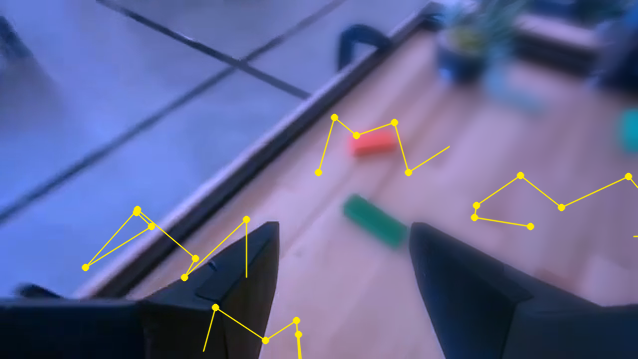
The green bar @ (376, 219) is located 26 cm from the end effector's fingertips.
